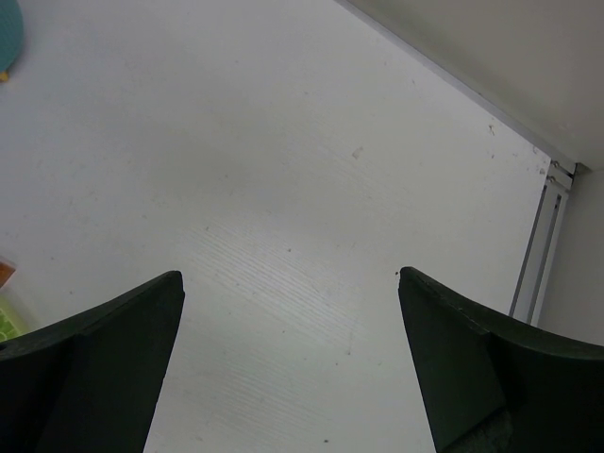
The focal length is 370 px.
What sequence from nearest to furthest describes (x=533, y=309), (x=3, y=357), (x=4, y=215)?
(x=3, y=357) < (x=4, y=215) < (x=533, y=309)

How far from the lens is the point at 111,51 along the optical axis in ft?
1.248

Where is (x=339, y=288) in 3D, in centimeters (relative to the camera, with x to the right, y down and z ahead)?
(3.8, 6.3, 40.2)

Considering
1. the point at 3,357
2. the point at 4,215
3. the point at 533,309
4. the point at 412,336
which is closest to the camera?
the point at 3,357

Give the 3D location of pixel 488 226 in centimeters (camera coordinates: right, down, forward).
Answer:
(24.0, -0.4, 48.2)

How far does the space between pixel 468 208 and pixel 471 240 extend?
0.138 feet

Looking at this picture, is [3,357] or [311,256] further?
[311,256]

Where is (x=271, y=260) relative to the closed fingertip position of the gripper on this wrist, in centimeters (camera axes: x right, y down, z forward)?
(-2.8, 1.3, 23.7)

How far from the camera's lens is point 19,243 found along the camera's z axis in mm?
321

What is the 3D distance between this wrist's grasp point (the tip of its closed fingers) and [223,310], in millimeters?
232

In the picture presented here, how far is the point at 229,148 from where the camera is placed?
0.397m

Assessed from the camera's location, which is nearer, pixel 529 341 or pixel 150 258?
pixel 529 341

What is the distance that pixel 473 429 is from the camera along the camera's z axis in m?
0.084

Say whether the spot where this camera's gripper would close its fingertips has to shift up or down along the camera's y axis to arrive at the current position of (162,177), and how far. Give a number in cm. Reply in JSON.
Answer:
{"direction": "up", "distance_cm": 7.0}

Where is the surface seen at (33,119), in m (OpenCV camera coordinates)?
(-0.253, -0.103, 0.345)

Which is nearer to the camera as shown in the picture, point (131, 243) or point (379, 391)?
point (131, 243)

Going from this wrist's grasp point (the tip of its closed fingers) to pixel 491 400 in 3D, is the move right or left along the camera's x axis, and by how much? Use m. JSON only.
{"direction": "right", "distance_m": 0.044}

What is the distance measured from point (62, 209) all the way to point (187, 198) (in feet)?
0.361

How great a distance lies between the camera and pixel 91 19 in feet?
1.250

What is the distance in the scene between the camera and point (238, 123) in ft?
1.334

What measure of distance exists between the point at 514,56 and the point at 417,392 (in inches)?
17.34

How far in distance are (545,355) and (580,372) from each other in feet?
0.035

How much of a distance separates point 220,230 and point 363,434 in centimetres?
25.3

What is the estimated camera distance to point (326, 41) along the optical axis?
18.33 inches

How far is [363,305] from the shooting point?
406 millimetres

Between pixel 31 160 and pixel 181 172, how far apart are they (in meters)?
0.132

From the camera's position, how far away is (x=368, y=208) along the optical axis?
43.3 centimetres
